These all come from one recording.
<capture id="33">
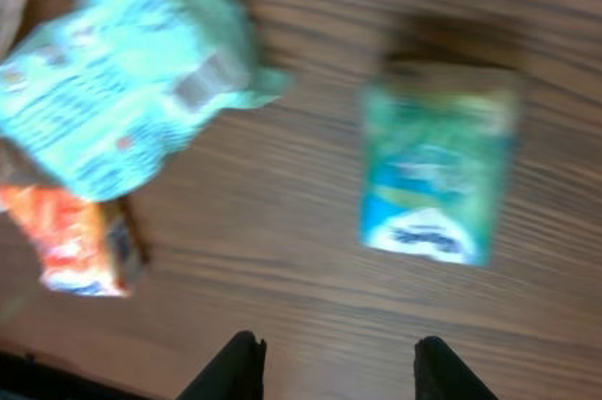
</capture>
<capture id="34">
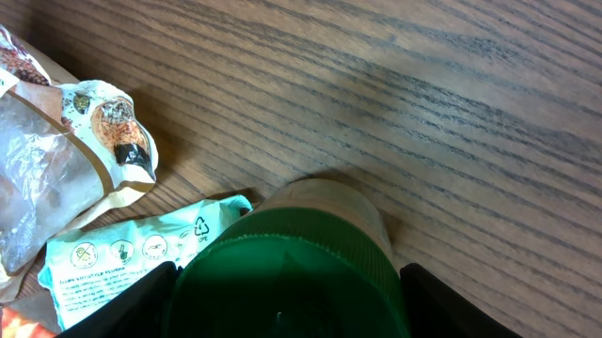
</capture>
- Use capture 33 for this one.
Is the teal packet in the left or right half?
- right
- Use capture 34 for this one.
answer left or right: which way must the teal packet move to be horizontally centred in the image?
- right
